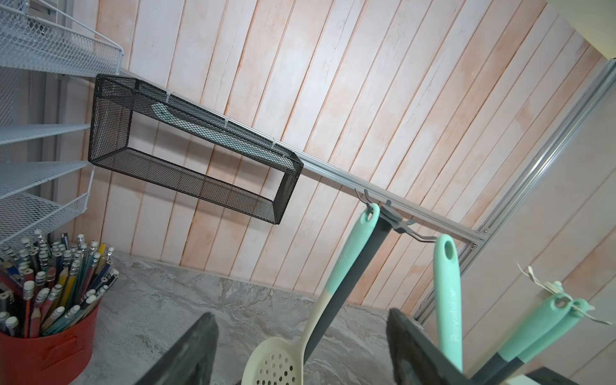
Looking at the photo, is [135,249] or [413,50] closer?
[413,50]

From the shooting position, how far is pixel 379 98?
1.756 ft

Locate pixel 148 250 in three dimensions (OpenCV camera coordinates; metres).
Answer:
(-0.396, 0.128, 0.554)

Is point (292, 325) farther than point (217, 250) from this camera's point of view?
No

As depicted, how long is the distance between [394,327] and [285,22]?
52.4 cm

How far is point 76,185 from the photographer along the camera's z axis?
45.7 cm

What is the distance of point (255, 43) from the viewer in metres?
0.443

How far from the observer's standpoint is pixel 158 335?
16.09 inches

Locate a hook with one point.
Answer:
(423, 238)

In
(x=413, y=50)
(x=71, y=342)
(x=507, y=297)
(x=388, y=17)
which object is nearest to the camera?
(x=71, y=342)

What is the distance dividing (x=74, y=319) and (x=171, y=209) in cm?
29.1

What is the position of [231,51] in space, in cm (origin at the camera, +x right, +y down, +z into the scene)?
(-14.5, -27.8, 44.0)

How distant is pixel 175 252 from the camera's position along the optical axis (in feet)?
1.873

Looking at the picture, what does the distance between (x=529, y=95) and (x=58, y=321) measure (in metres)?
1.074

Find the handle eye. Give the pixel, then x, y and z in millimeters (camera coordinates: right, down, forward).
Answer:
(450, 248), at (110, 36, 160)

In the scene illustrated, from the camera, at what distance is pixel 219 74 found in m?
0.451

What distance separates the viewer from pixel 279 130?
515 mm

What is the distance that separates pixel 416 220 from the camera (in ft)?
2.297

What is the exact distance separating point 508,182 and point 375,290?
54.8cm
